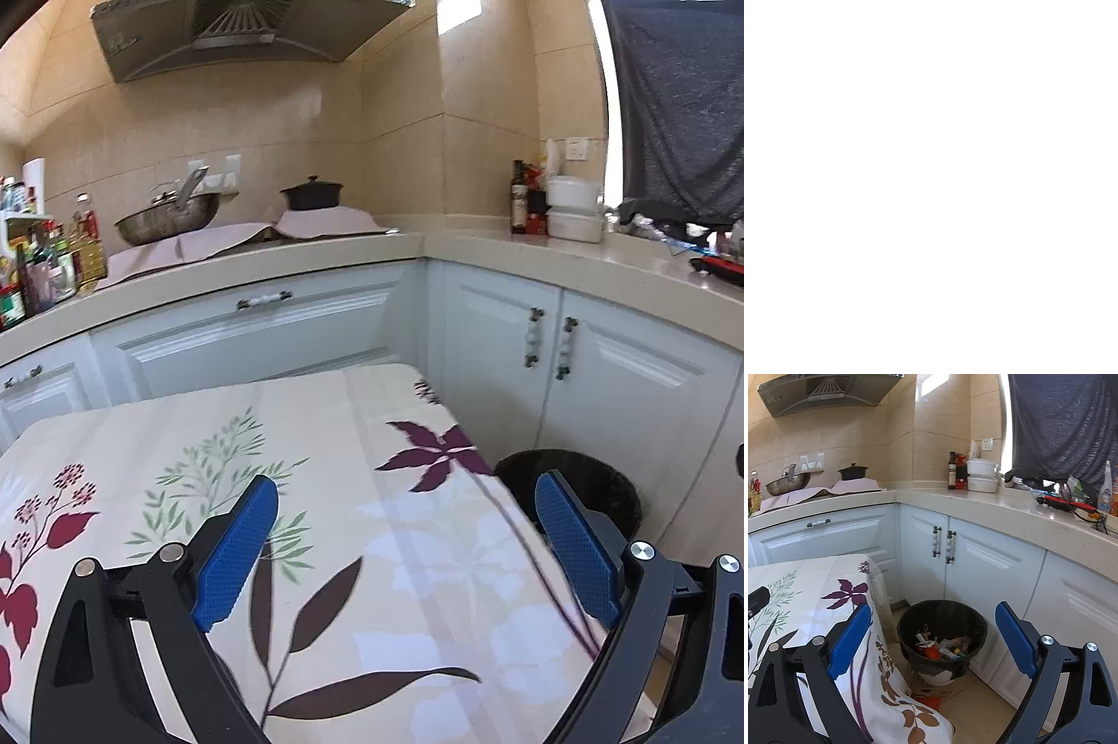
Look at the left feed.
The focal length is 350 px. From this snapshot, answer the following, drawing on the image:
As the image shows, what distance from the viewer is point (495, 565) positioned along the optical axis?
21.7 centimetres

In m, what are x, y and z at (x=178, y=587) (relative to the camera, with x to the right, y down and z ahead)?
(-0.045, 0.047, 0.058)

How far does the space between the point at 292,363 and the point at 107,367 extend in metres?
0.429

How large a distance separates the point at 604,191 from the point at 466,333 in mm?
700

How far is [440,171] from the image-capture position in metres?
0.865

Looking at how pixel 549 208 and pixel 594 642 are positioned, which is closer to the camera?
pixel 594 642

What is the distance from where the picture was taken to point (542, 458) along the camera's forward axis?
58.9 centimetres

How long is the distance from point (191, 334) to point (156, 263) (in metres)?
0.210

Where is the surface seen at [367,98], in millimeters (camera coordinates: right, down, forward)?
(-47, -1067, 1066)

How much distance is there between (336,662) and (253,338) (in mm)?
662

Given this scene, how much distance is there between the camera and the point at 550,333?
58.4 centimetres

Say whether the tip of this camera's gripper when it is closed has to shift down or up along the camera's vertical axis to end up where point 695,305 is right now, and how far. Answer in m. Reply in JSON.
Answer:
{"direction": "up", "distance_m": 0.133}

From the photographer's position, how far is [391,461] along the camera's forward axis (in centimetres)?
34.0

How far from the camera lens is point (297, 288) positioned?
73.4 cm

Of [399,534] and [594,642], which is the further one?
[399,534]

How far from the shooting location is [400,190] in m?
1.059

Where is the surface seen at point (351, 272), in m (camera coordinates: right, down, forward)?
(-0.049, -0.227, 0.782)

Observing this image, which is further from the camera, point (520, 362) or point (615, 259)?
point (520, 362)

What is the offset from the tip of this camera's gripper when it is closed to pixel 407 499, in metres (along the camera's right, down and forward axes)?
(0.017, 0.072, 0.161)

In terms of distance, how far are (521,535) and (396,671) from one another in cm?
14.6

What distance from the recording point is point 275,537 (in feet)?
0.851

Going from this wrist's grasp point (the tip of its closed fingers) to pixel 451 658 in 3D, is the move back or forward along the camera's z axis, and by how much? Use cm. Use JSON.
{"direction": "forward", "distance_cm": 2.8}

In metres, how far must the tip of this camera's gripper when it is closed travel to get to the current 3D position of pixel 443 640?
0.138

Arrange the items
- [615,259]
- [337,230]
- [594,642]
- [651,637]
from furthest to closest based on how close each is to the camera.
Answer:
[337,230] > [615,259] > [594,642] > [651,637]

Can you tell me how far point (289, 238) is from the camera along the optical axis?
2.423 feet

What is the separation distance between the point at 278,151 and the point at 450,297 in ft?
2.796

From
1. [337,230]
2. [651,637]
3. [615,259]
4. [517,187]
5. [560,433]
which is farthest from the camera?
[517,187]
